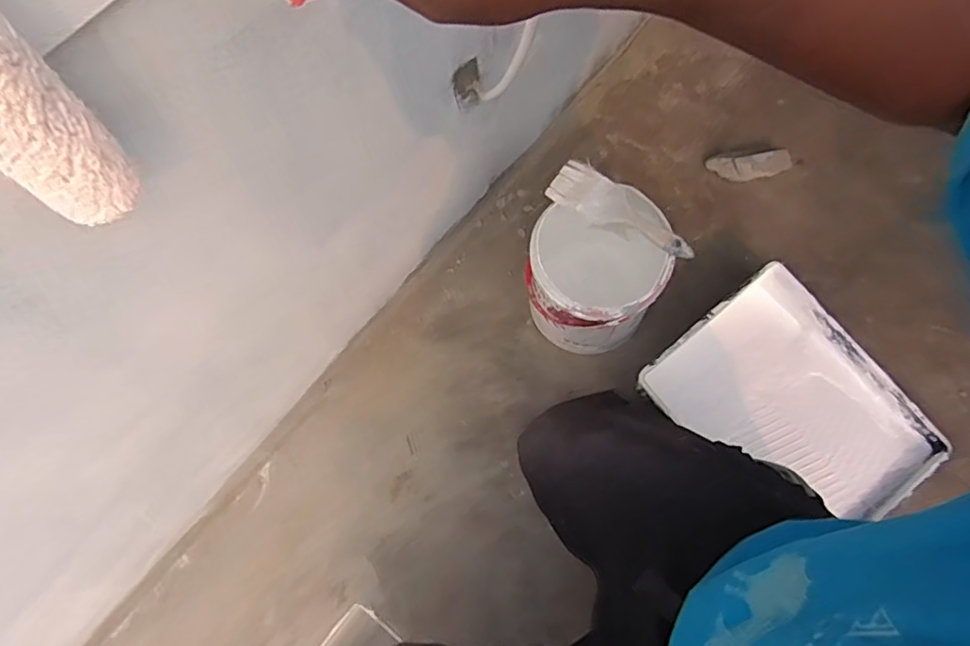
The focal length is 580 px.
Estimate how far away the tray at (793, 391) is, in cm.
79.7
